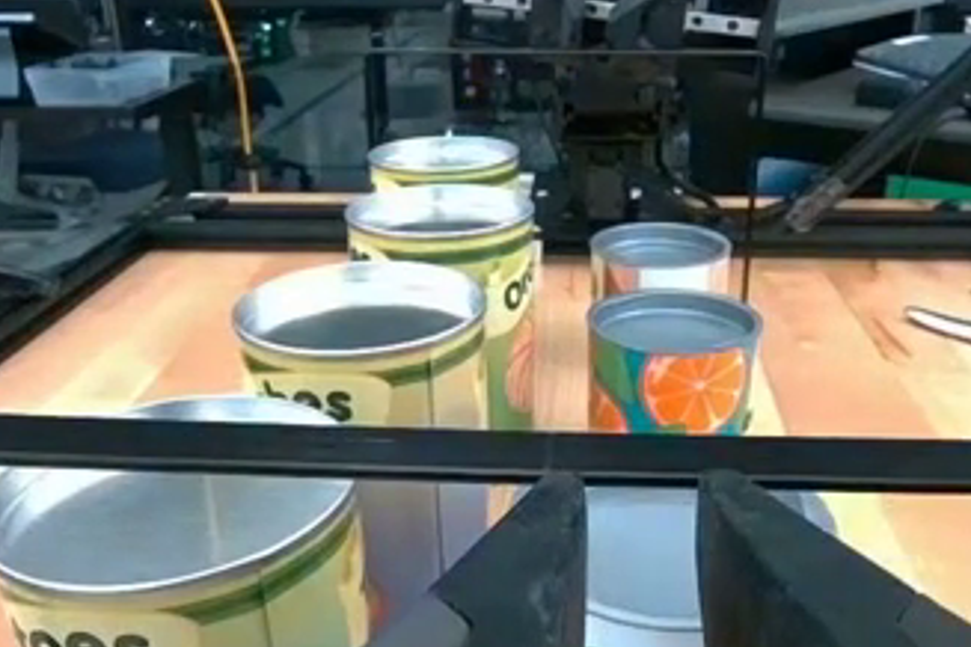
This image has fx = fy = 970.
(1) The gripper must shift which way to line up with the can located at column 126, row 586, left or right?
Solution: Left.
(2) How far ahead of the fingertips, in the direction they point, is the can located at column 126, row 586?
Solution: Around 3.1 centimetres to go.
